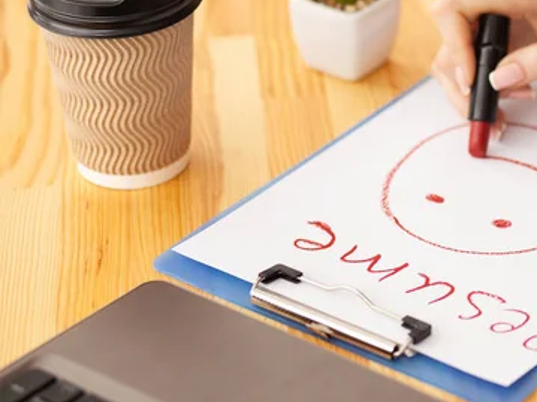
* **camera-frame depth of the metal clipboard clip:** 97.0 cm
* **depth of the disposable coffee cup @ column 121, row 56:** 102.9 cm
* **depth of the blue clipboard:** 96.0 cm
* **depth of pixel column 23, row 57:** 122.9 cm
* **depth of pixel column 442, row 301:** 100.0 cm
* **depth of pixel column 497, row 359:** 96.3 cm
